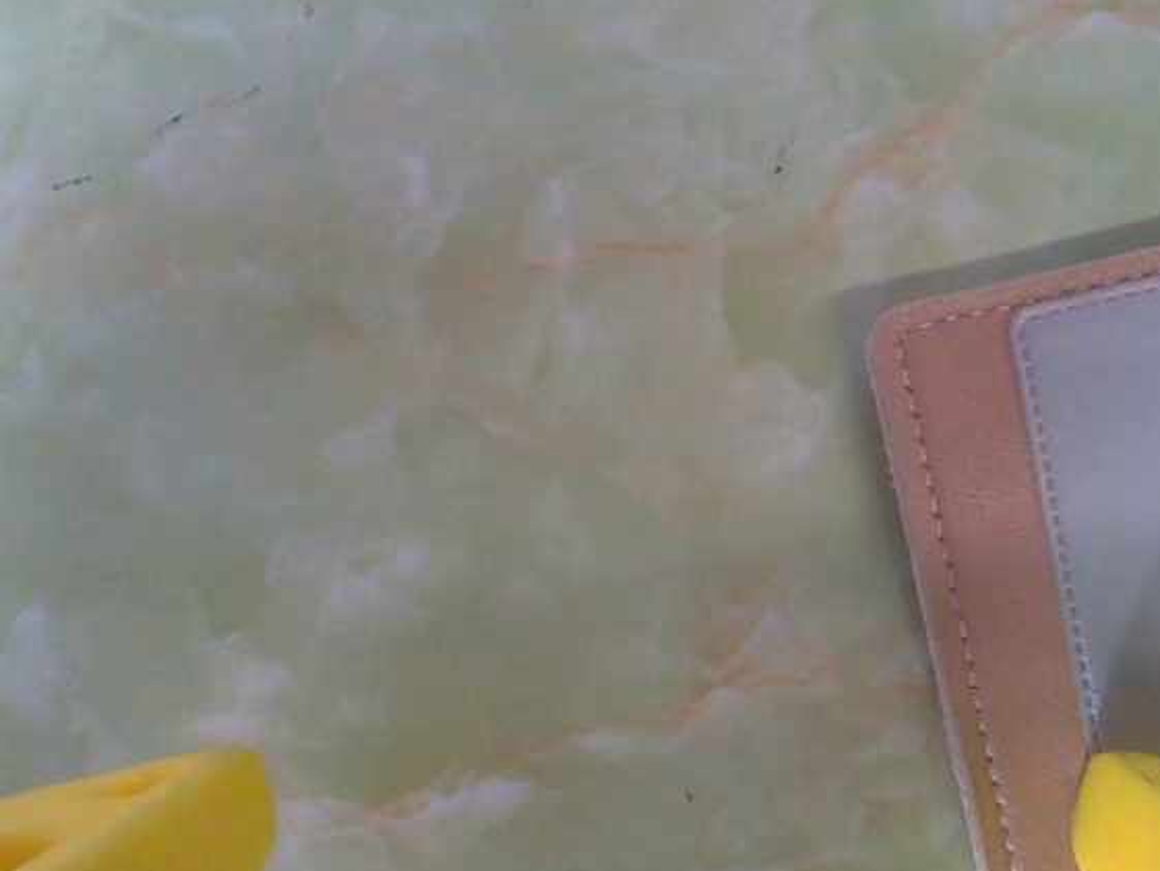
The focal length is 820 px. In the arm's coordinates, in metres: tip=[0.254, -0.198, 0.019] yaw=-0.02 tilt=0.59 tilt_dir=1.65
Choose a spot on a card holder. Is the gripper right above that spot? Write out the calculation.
Card holder: pixel (1105, 427)
Spot straight below the gripper: (675, 728)
Gap right in the image ≈ 0.052 m
Gap up in the image ≈ 0.038 m
Image right, in the arm's axes = (cos(yaw), sin(yaw)) = (cos(-0.02), sin(-0.02)) = (1.000, -0.020)
Image up, in the arm's axes = (-sin(yaw), cos(yaw)) = (0.020, 1.000)
Move = gap right × image right + gap up × image up = 0.052 × (1.000, -0.020) + 0.038 × (0.020, 1.000) = (0.053, 0.037) m
New position = tip + move = (0.254, -0.198) + (0.053, 0.037) = (0.307, -0.161) m
Length of the move = √(0.053² + 0.037²) = 0.065 m
Lined up (within 0.02 m)? 0.065 ≥ 0.02, so no
